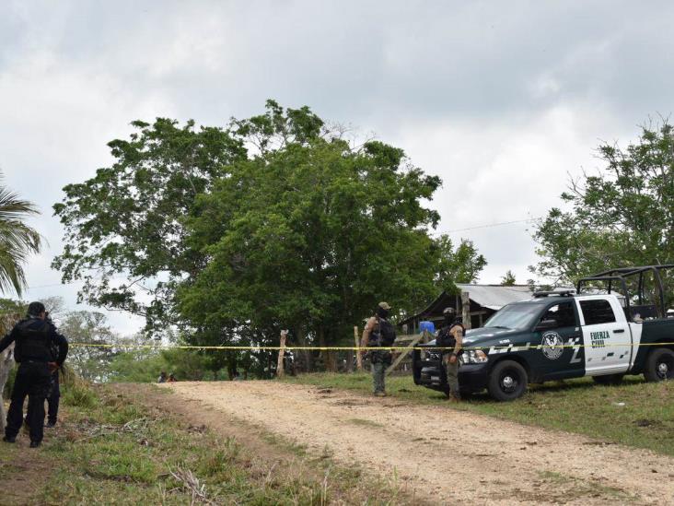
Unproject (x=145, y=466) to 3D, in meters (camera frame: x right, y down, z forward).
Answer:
(-1.95, 2.18, 8.14)

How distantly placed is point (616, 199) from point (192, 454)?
24128mm

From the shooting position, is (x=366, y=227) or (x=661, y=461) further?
(x=366, y=227)

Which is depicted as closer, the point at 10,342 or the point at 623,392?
the point at 10,342

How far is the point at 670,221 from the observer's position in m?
28.4

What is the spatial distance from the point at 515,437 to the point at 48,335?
593cm

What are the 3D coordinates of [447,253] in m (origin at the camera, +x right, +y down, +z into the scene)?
(7.20, 0.00, 51.88)

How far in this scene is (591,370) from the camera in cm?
1504

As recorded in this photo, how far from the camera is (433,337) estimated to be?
23.2 metres

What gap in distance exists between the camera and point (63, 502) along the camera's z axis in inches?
260

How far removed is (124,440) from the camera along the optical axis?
9.96 meters

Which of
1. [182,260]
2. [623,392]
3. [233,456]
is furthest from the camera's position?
[182,260]

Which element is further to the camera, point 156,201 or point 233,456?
point 156,201

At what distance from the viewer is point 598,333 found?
15.1 m

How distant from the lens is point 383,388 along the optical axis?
613 inches

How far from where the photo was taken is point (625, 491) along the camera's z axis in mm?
7156

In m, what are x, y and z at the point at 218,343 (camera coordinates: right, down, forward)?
(-5.18, 3.95, 35.03)

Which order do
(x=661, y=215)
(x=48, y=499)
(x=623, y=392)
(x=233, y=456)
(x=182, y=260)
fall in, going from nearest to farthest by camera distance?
(x=48, y=499)
(x=233, y=456)
(x=623, y=392)
(x=661, y=215)
(x=182, y=260)

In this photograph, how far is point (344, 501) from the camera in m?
6.84

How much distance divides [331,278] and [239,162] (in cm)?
679

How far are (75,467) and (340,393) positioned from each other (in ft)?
28.3

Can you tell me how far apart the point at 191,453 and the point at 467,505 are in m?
3.74

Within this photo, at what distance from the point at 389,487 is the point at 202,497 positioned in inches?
66.9
